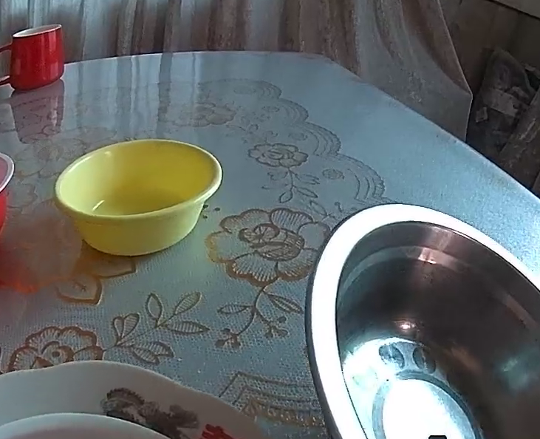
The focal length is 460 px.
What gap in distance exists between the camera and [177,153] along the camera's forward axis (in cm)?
33.7

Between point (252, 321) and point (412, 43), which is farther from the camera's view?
point (412, 43)

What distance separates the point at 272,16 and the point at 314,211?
156.0cm

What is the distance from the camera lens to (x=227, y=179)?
1.273 ft

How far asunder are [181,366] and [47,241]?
0.508ft

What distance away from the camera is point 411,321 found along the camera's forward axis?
0.184 m

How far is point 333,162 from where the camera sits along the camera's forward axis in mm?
442

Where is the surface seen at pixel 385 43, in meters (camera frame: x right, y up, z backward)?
(0.425, 0.745, -1.752)

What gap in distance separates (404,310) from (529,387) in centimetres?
8.1

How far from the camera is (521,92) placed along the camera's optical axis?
7.273 ft

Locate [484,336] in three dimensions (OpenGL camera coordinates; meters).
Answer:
(0.101, -0.054, -0.193)

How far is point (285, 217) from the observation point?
346 mm

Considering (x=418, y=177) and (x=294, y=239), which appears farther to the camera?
(x=418, y=177)

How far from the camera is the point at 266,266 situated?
0.293 meters

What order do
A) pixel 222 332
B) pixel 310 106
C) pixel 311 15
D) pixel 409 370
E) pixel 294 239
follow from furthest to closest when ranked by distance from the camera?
pixel 311 15 → pixel 310 106 → pixel 294 239 → pixel 222 332 → pixel 409 370

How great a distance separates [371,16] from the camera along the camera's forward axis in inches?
66.61

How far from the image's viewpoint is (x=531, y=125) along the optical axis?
2.066m

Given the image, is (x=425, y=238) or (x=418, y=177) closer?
(x=425, y=238)

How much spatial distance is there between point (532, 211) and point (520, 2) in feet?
8.258

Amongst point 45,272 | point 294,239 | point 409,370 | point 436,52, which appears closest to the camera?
point 409,370

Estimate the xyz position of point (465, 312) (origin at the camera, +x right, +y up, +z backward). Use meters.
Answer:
(0.088, -0.041, -0.190)

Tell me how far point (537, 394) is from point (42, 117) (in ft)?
1.859

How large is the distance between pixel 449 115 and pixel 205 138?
71.16 inches
